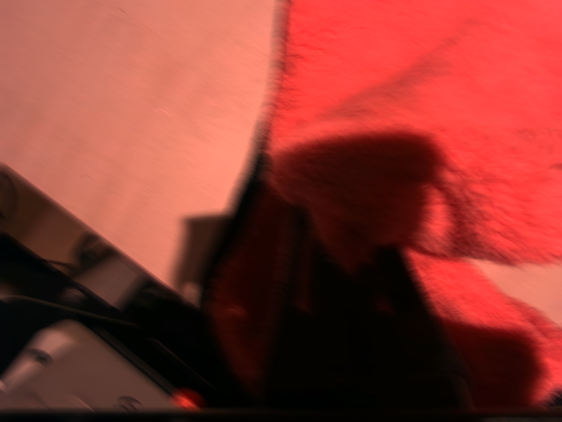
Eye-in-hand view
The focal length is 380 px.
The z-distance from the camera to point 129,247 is 150 mm.
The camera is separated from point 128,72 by 166 mm.
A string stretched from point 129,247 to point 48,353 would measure 138 mm.
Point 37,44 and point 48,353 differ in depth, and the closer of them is point 37,44.
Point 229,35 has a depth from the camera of 161 mm.
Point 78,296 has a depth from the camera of 264 mm.
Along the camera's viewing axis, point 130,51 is 167 mm out.
